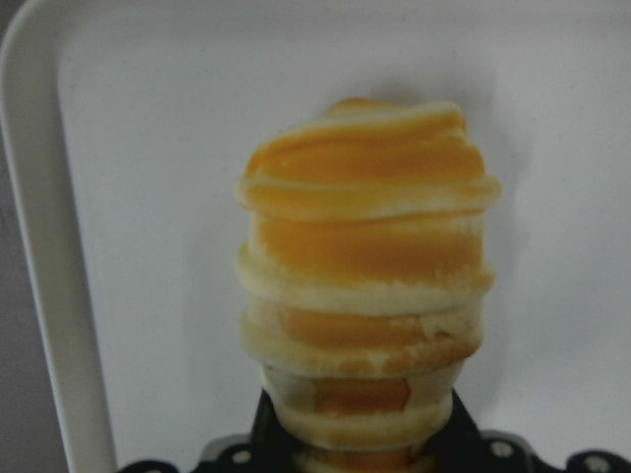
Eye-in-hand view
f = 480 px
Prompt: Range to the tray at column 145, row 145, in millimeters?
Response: About 139 mm.

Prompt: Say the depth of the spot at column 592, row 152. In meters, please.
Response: Estimated at 0.132 m.

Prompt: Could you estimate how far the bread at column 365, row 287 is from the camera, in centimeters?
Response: The bread at column 365, row 287 sits about 10.1 cm away.

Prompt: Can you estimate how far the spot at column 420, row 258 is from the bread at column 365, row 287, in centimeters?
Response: Looks like 1.4 cm.

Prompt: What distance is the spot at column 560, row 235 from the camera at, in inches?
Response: Maybe 5.5 in.

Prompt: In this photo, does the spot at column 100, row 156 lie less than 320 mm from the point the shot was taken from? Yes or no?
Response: Yes.

